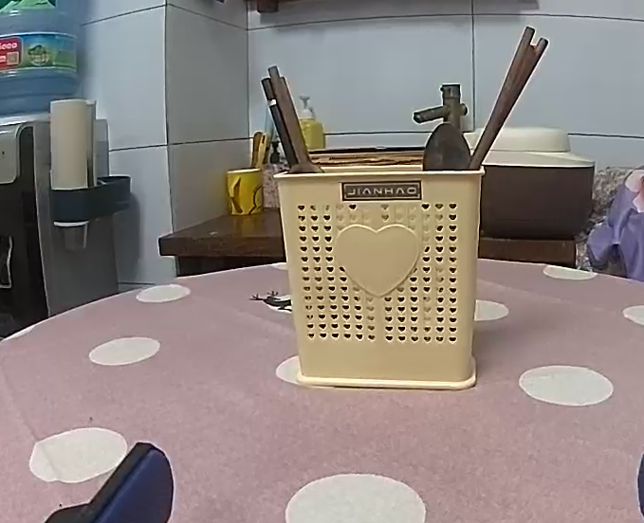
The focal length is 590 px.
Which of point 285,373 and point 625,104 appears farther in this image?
point 625,104

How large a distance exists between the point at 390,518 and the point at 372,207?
0.200 m

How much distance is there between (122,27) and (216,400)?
101.8cm

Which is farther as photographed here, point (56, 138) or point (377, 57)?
point (377, 57)

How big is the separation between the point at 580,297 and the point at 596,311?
0.169 ft

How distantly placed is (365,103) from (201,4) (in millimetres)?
479

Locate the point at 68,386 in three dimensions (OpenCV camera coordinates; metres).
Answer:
(-0.211, 0.099, 0.440)

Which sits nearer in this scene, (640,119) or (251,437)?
(251,437)

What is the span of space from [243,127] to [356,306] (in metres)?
1.174

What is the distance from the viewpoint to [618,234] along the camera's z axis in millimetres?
863

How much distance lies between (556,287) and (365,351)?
1.067ft

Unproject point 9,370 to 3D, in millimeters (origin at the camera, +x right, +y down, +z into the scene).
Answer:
(-291, 96, 475)

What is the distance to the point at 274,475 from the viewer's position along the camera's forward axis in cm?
31.0

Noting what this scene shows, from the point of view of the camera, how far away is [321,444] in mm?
338

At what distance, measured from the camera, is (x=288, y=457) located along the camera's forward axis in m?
0.327

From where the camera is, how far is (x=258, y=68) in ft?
4.891

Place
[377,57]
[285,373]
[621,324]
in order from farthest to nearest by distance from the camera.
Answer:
[377,57], [621,324], [285,373]

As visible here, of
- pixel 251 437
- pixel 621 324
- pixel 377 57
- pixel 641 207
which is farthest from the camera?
pixel 377 57

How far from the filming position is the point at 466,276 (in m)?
0.381

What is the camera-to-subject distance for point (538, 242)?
3.030 ft

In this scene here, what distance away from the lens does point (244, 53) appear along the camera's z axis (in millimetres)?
1473

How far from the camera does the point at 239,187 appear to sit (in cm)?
137.0

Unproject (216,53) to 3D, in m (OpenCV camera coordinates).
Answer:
(-0.264, -0.500, 1.337)
